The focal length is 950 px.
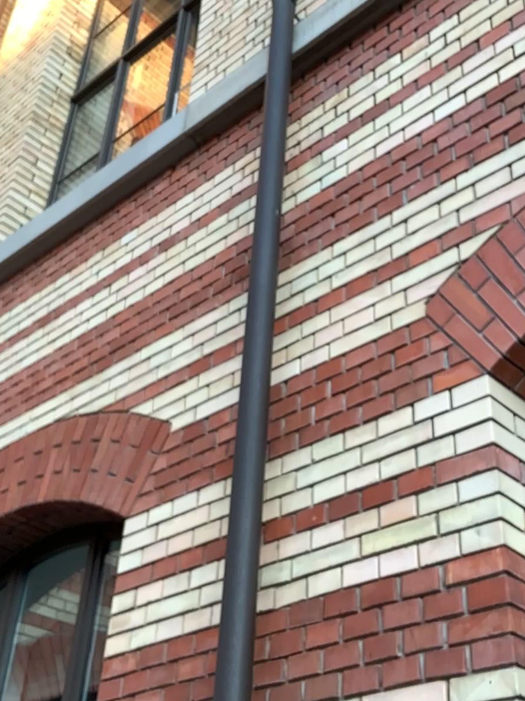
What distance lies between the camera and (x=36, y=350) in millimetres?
4750

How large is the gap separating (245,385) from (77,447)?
1078 millimetres

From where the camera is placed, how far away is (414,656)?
7.57 feet

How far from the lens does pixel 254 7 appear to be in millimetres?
4810

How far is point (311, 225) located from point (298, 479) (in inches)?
38.0

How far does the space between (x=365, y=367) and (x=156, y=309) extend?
1.32 meters

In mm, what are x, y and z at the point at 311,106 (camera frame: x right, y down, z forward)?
(195, -968, 3751)

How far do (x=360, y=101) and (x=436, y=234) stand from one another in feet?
2.89

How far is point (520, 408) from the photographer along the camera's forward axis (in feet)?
8.49

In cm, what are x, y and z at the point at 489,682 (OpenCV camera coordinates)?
(52, 76, 215)

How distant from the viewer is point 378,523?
8.45 ft

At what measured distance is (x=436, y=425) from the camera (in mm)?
2579

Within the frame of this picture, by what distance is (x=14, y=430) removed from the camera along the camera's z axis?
14.6ft

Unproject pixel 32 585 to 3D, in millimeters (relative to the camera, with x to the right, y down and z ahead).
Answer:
(-1129, 1155, 4770)

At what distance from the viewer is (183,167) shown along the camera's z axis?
14.3 ft

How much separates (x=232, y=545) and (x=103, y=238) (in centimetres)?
218

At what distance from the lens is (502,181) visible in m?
2.82
